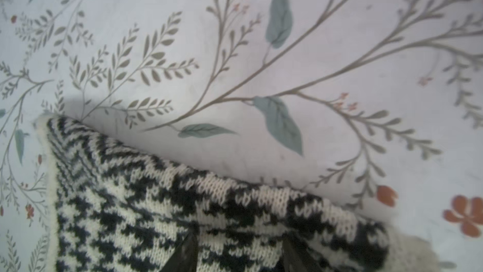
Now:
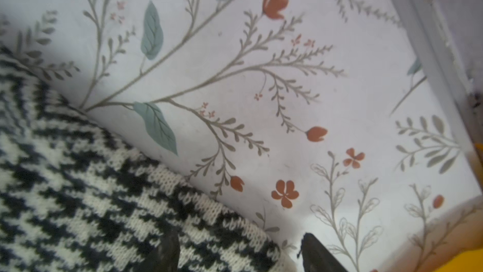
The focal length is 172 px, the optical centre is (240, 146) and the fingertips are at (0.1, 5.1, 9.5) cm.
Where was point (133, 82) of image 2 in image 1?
[254, 75]
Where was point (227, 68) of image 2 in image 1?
[378, 47]
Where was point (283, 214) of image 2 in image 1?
[463, 244]
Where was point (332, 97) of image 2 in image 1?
out of view
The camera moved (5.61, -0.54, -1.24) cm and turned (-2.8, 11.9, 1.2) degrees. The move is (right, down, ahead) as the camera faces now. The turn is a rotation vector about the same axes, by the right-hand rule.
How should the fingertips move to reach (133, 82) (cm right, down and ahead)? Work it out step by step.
In image 1: (254, 75)
Lens distortion: small
Without the rotation = (254, 75) rotated by (2.8, -11.9, -1.2) degrees = (216, 65)
Disparity in x = 216 - 133 = 83 px
Pixels from centre = 216 - 240 = -24 px
Depth = (focal length · move right - pixels from centre · move ahead) / disparity = (172 · 5.61 - (-24) · (-1.24)) / 83 = (964.92 - 29.76) / 83 = 935.16 / 83 = 11.3 cm
Right of the camera ≈ -7.1 cm
Down from the camera ≈ -3.9 cm
Offset = (right, down, depth) - fingertips = (-7.1, -3.9, 11.3) - (0.1, 5.1, 9.5) = (-7.2, -9.0, 1.8) cm
Is that point where the fingertips would close? no
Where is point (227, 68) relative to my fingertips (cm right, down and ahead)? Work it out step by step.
In image 1: (378, 47)
Lens distortion: small
Without the rotation = (378, 47) rotated by (2.8, -11.9, -1.2) degrees = (328, 47)
Disparity in x = 328 - 227 = 101 px
Pixels from centre = 328 - 240 = 88 px
Depth = (focal length · move right - pixels from centre · move ahead) / disparity = (172 · 5.61 - 88 · (-1.24)) / 101 = (964.92 - (-109.12)) / 101 = 1074.04 / 101 = 10.6 cm
Right of the camera ≈ -0.8 cm
Down from the camera ≈ -4.5 cm
Offset = (right, down, depth) - fingertips = (-0.8, -4.5, 10.6) - (0.1, 5.1, 9.5) = (-0.9, -9.6, 1.1) cm
Is that point where the fingertips would close? no
